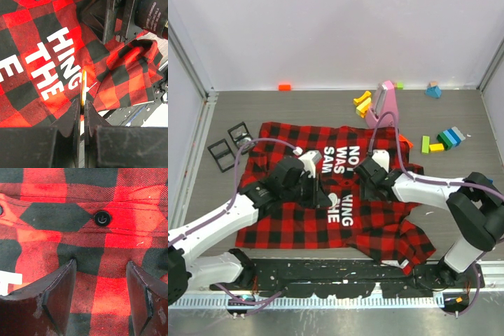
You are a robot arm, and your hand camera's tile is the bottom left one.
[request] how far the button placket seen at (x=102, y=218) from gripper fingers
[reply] Approx. 1.8 inches
